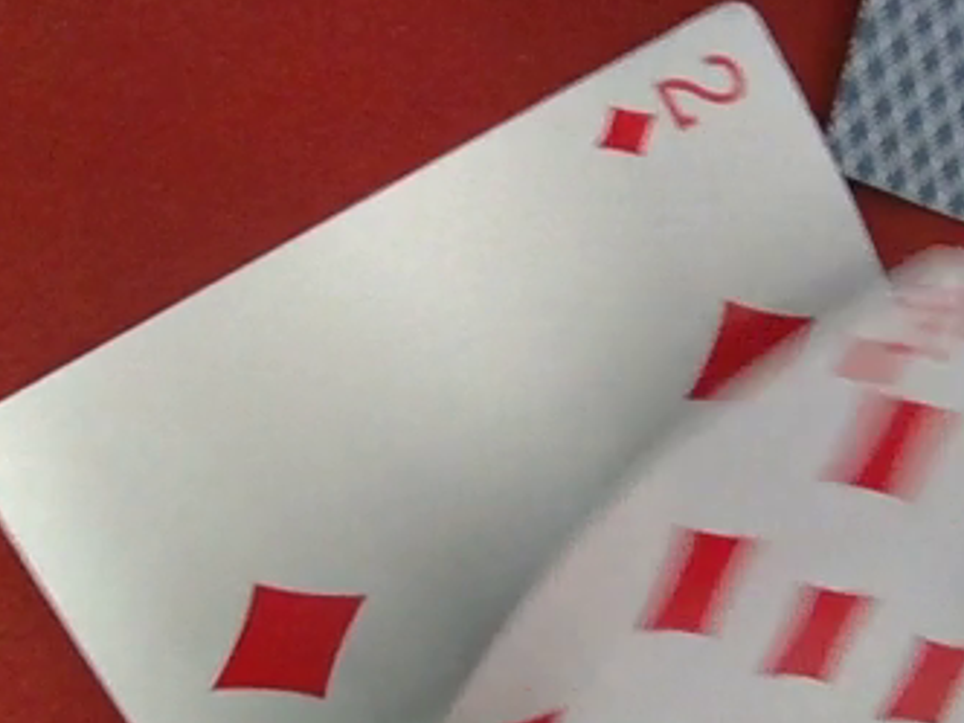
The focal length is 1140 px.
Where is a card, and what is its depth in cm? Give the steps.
Location: (286, 500)
Endpoints: (89, 661), (847, 197)
Apparent span = √((847 - 89)² + (661 - 197)²) = 889 px
True span ≈ 8.6 cm
Depth = focal length · true span / apparent span = 1140 · 8.6 / 889 = 11.0 cm
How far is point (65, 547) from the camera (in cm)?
9.9
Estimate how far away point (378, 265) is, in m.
0.104
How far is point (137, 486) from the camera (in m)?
0.100
